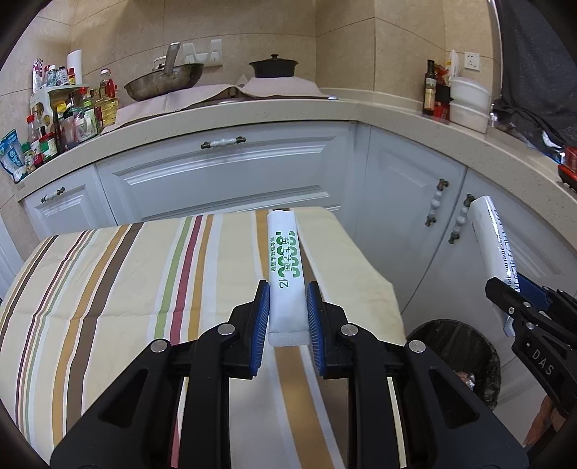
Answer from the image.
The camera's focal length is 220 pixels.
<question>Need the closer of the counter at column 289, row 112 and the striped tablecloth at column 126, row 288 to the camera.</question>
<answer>The striped tablecloth</answer>
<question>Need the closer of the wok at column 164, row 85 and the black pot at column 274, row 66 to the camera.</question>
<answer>The wok</answer>
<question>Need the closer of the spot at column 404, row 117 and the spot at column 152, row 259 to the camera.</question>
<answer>The spot at column 152, row 259</answer>
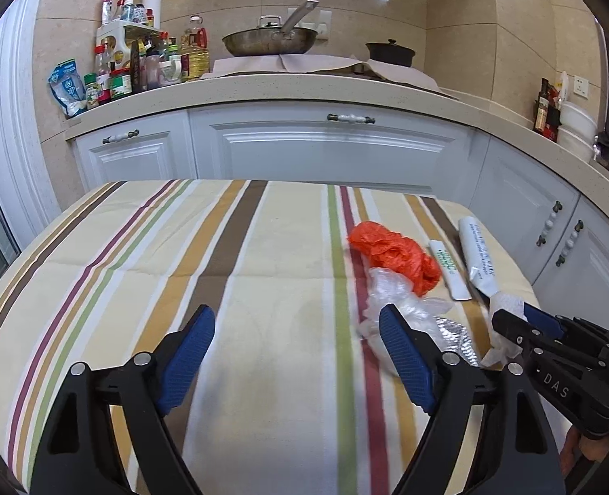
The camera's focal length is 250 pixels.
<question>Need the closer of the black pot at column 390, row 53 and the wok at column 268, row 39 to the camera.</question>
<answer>The wok</answer>
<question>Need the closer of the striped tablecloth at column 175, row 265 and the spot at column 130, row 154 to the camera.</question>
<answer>The striped tablecloth at column 175, row 265</answer>
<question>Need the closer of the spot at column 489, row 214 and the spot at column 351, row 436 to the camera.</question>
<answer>The spot at column 351, row 436</answer>
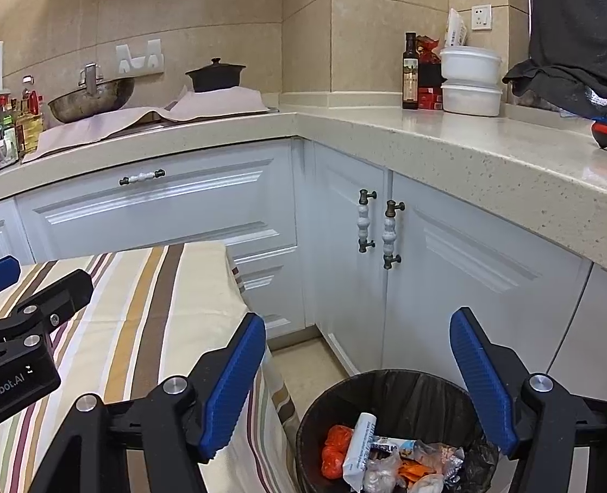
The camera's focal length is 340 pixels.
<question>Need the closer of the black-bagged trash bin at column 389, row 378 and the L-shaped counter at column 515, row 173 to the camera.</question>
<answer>The L-shaped counter</answer>
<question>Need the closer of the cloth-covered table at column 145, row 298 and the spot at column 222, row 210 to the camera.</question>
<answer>The cloth-covered table at column 145, row 298</answer>
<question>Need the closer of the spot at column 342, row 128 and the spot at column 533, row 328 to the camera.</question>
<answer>The spot at column 533, row 328</answer>
